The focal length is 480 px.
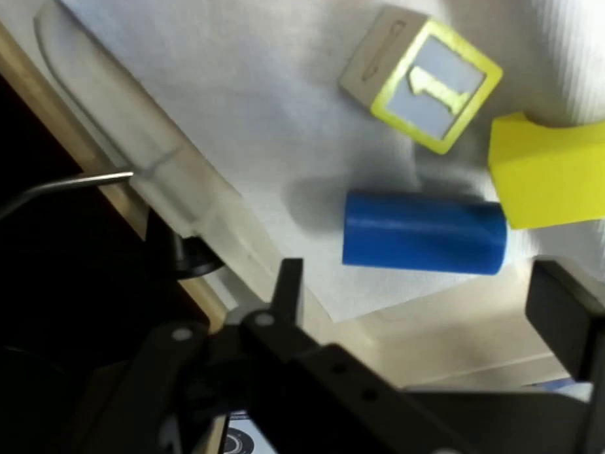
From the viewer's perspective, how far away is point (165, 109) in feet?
0.576

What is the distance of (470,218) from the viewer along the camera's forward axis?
18.0 cm

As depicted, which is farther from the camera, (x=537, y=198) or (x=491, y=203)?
(x=491, y=203)

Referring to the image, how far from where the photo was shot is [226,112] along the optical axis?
6.92 inches

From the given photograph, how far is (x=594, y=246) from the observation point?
17.5 centimetres

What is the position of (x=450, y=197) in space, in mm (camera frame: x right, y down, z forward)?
(61, -12, 197)

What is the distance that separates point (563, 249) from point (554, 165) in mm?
67

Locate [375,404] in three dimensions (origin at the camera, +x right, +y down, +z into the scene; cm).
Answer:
(1.2, 3.0, 8.2)

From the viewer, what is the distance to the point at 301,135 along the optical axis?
0.596 ft

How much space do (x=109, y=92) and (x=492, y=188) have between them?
149 mm

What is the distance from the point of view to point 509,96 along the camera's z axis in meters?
0.160

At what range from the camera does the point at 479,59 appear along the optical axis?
133 millimetres

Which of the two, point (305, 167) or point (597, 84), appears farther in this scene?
point (305, 167)

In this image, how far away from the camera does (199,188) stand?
0.629 feet

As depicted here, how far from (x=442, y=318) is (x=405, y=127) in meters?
0.136

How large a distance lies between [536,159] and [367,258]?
0.233ft

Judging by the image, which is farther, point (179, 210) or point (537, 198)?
point (179, 210)

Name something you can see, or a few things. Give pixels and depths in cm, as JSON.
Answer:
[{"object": "blue block", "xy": [424, 233], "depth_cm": 18.0}, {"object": "takeaway pack", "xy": [460, 337], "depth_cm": 24.5}]
